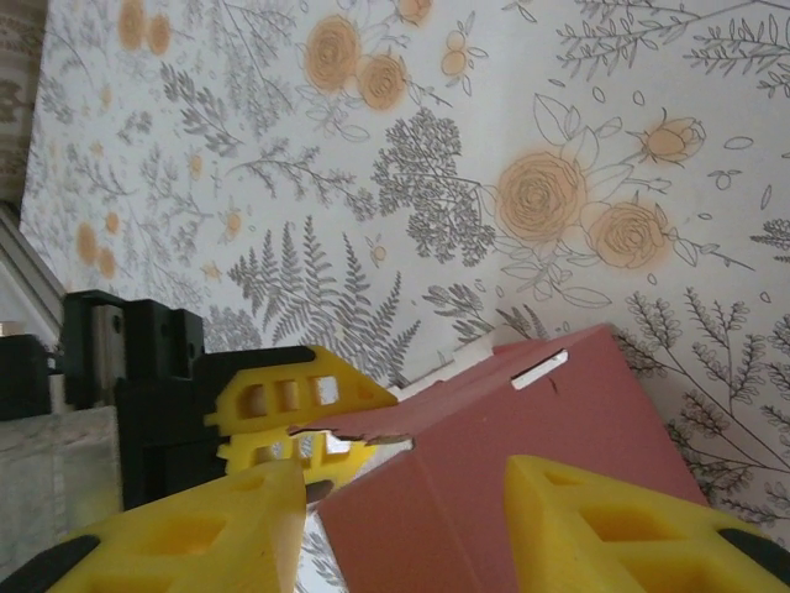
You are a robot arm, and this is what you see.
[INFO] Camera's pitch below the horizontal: 55°
